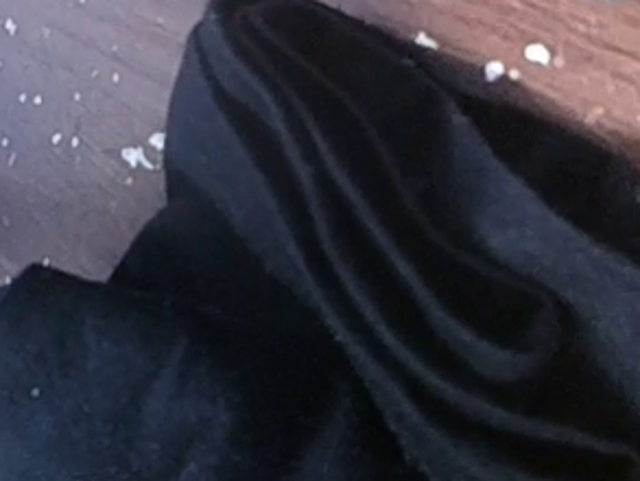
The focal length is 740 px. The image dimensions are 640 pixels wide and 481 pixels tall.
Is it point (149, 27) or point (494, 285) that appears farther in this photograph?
point (149, 27)

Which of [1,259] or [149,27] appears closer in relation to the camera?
[149,27]

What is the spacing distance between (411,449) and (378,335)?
1.3 cm

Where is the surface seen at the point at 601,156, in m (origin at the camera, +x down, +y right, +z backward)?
(-0.010, 0.032, -0.081)

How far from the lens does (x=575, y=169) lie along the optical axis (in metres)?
0.081

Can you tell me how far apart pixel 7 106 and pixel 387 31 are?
0.117m

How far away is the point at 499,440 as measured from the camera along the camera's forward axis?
0.074 m

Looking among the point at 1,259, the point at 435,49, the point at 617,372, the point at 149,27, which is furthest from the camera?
the point at 1,259

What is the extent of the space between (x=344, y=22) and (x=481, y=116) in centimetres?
2.4

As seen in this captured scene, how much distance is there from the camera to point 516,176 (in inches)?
3.11

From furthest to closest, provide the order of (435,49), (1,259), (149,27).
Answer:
(1,259) → (149,27) → (435,49)

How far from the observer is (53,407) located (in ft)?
0.293

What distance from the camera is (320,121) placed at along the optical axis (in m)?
0.088

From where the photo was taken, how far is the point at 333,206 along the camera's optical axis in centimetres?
8.5

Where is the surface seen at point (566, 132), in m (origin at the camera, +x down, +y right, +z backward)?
(-0.013, 0.029, -0.085)

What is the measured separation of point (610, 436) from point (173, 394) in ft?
0.163

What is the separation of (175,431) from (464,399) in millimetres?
34

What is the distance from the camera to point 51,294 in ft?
0.305

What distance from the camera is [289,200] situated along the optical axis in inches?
3.45

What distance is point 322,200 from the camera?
85 millimetres

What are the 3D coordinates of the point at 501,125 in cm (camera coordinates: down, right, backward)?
(-1.4, 2.2, -8.9)

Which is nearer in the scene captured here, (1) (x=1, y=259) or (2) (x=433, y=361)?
(2) (x=433, y=361)
